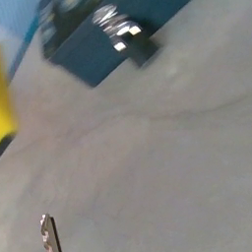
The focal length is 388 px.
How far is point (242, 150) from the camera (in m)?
0.298
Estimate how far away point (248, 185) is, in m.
0.286
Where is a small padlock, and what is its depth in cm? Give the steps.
Location: (119, 30)
Endpoints: (99, 9), (149, 59)
Size in pixels = sqrt((149 - 99)**2 + (59 - 9)**2) = 71 px
Real size ~ 7.3 cm
Depth = focal length * real size / size in pixels = 388 * 7.3 / 71 = 39.9 cm
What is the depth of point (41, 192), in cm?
49.4
